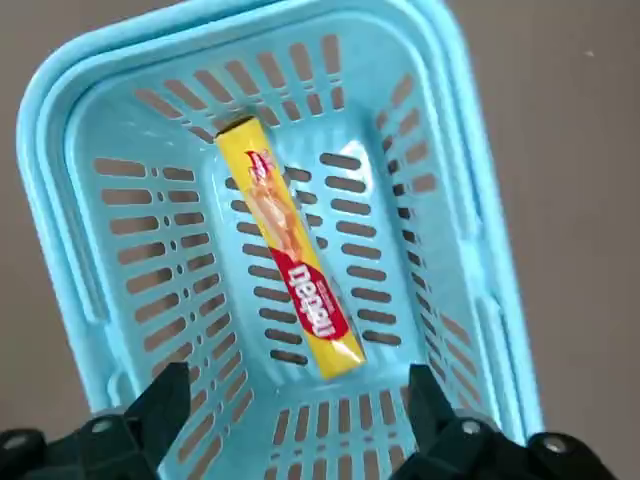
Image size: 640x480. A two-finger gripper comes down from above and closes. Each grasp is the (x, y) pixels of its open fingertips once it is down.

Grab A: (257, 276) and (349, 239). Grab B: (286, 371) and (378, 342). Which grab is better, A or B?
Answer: A

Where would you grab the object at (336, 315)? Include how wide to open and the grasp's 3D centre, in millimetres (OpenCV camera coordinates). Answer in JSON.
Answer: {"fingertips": [[265, 256], [327, 229]], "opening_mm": 54, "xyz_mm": [-20, -2, 308]}

